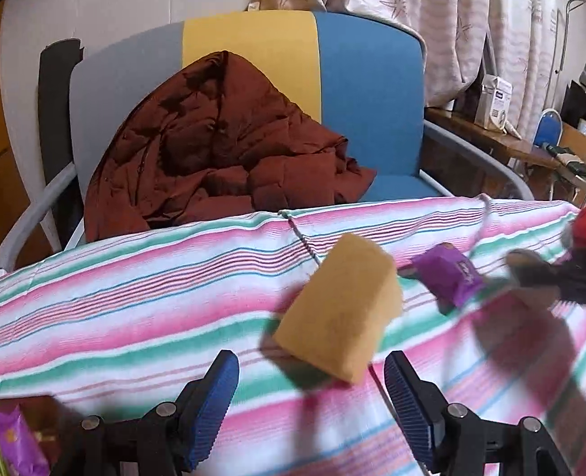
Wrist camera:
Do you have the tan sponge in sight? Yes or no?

yes

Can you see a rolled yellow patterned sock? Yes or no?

no

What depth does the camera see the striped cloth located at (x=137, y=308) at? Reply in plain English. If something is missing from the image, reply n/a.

Estimated at 7.7 inches.

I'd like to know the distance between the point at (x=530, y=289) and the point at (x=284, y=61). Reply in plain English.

It comes to 29.7 inches.

